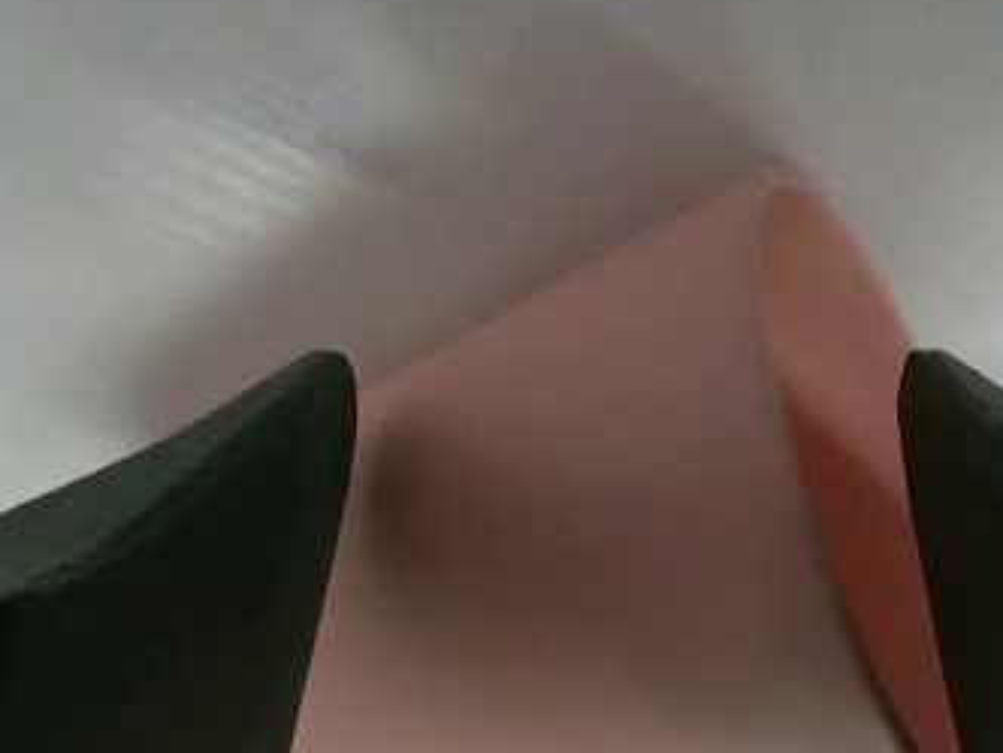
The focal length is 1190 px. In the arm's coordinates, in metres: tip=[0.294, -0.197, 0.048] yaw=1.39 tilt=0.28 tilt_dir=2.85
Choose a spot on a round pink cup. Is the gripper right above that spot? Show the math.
Round pink cup: at (629, 606)
Spot straight below the gripper: (622, 367)
Offset right in the image ≈ 0.000 m
Offset up in the image ≈ -0.004 m
Image right, in the arm's axes = (cos(yaw), sin(yaw)) = (cos(1.39), sin(1.39)) = (0.180, 0.984)
Image up, in the arm's axes = (-sin(yaw), cos(yaw)) = (-0.984, 0.180)
Move = offset right * image right + offset up * image up = 0.000 * (0.180, 0.984) + (-0.004) * (-0.984, 0.180) = (0.004, -0.001) m
Target = tip + move = (0.294, -0.197) + (0.004, -0.001) = (0.298, -0.198) m
Length of the move = sqrt(0.004^2 + (-0.001)^2) = 0.004 m
Lined up (within 0.02 m)? 0.004 < 0.02, so yes
